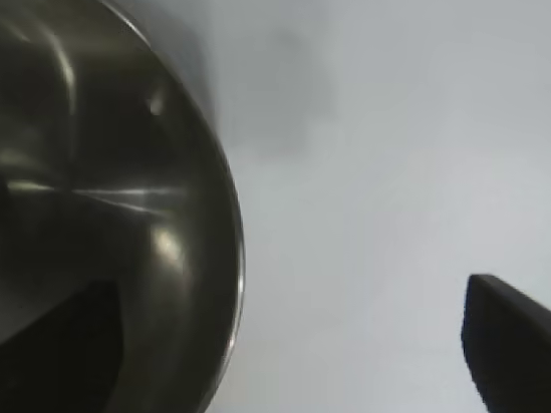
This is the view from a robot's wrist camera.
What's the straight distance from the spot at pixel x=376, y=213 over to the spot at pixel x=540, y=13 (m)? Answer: 0.123 meters.
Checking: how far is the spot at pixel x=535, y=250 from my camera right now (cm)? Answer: 26.0 centimeters.
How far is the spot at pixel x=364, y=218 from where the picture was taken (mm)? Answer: 261 millimeters.
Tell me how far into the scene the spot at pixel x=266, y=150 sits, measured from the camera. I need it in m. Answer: 0.259 meters.
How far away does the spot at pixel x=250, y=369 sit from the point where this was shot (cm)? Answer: 27.4 centimeters.
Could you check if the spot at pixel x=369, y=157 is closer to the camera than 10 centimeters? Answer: Nope.
